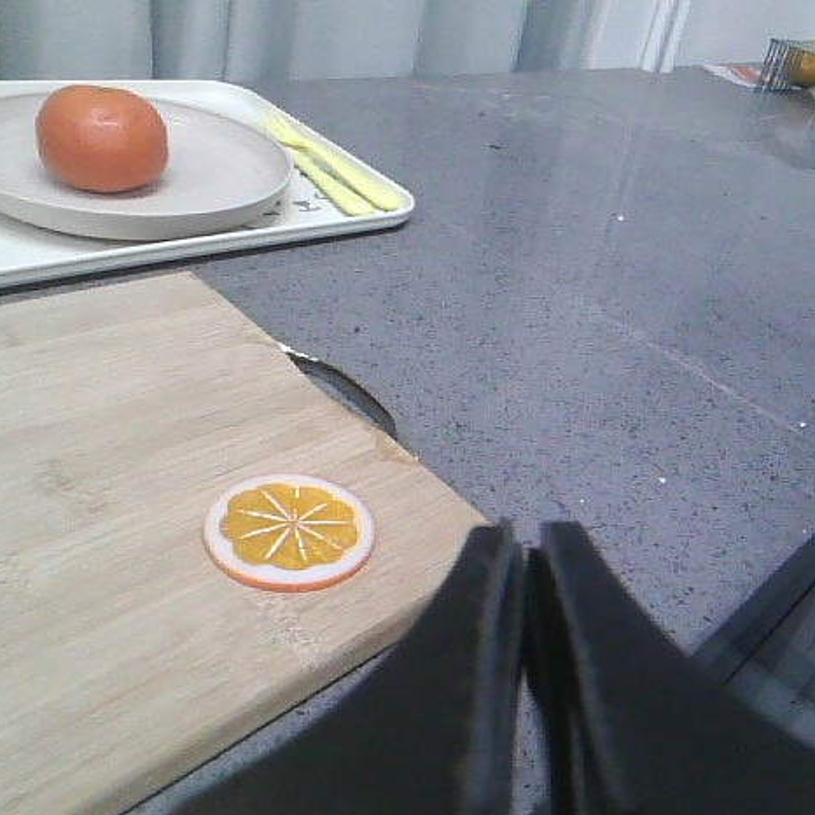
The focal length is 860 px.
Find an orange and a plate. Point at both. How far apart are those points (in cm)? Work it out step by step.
Orange: at (100, 135), depth ≈ 49.0 cm
Plate: at (226, 175), depth ≈ 59.6 cm
Gap across the image ≈ 3.4 cm
Depth gap = 59.6 − 49.0 = 10.6 cm
Total distance = √(gap across the image² + depth gap²) = √(3.4² + 10.6²) = 11.1 cm
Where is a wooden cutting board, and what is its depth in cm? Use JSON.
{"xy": [125, 401], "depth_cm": 35.1}
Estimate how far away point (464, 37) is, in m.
1.005
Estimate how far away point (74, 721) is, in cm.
23.6
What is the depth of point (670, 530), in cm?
38.5
